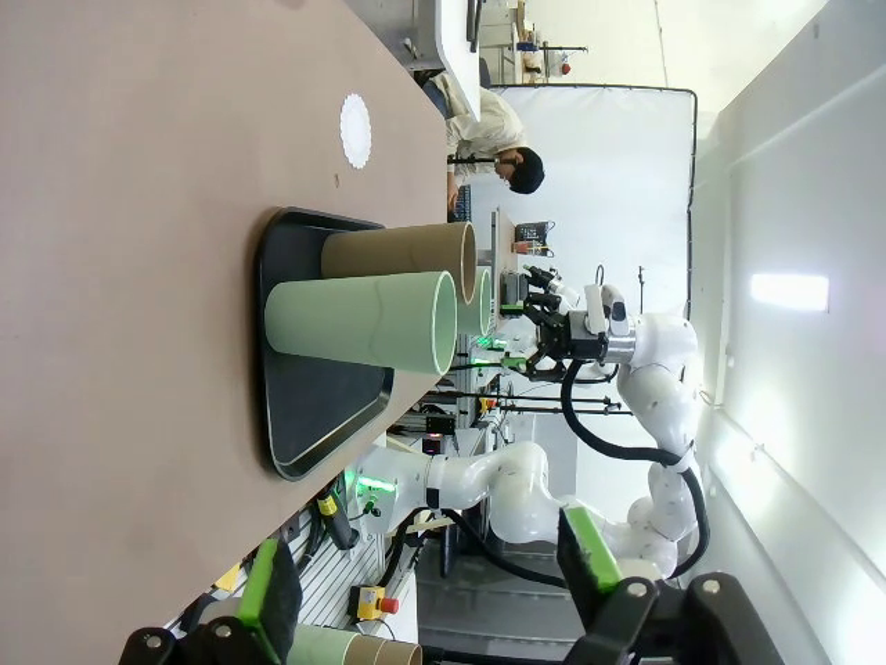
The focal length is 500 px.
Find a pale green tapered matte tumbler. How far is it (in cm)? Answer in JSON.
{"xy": [385, 319], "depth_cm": 37.1}
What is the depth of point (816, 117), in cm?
209.5
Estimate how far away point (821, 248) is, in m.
2.210
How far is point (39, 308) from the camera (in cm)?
19.9
